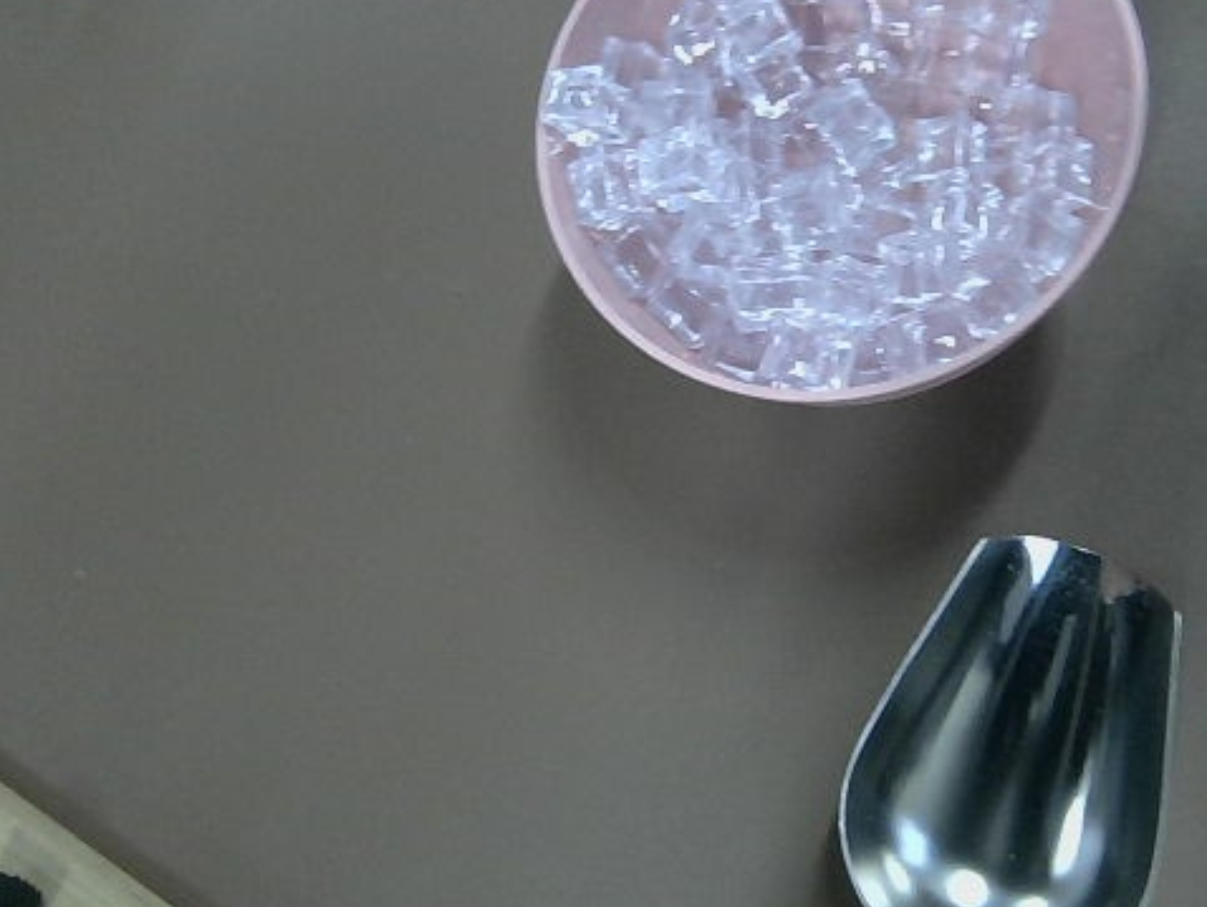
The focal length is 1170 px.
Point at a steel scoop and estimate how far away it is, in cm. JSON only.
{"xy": [1003, 781], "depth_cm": 38.4}
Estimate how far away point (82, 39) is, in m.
0.582
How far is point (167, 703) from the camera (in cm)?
48.4
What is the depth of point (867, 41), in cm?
43.2
